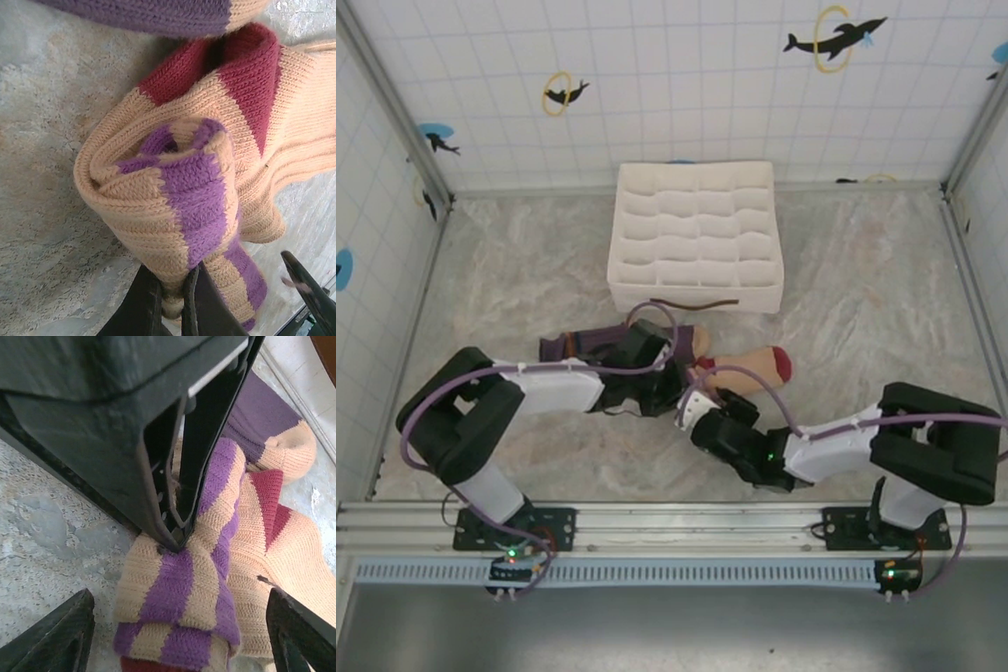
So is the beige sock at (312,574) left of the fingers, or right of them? right
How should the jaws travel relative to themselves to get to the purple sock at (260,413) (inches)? 2.1 inches to the right; 1.9 inches up; 4.7 inches forward
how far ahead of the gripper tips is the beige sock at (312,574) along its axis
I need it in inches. approx. 2.0 inches
